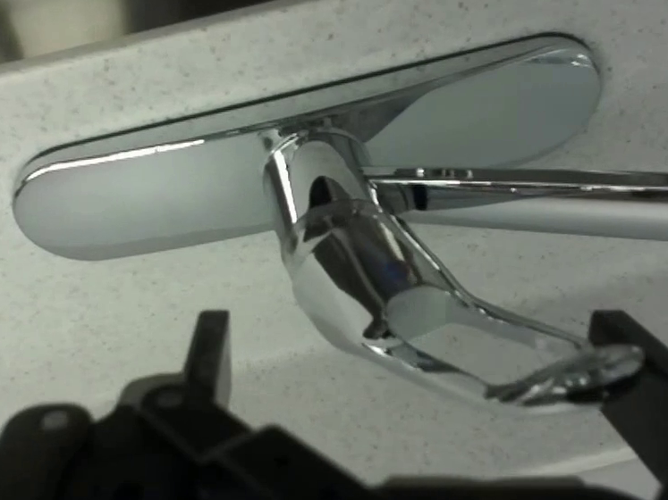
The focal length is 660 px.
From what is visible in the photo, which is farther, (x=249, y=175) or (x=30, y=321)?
(x=30, y=321)

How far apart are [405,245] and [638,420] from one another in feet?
0.283

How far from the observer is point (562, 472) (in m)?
0.327

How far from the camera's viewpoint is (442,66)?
0.272m

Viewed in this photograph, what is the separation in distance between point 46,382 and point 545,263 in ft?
0.932

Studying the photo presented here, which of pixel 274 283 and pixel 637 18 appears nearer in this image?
pixel 637 18

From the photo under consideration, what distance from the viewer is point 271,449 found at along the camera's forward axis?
0.094 m

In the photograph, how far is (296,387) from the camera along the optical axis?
1.201 ft

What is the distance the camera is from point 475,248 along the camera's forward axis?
0.352m

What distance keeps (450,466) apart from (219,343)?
22.5cm

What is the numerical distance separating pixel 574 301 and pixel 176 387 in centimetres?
31.4

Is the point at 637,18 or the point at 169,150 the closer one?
the point at 169,150

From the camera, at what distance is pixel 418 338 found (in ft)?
0.631

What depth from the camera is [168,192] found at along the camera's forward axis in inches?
10.68

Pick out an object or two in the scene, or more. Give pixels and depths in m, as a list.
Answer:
- looped handle [362,273]: 0.201 m

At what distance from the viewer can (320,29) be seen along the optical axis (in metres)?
0.252

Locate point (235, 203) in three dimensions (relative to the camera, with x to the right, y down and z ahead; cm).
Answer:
(-4.3, -2.0, 28.0)

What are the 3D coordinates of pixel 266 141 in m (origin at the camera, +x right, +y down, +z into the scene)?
(-0.028, -0.044, 0.262)
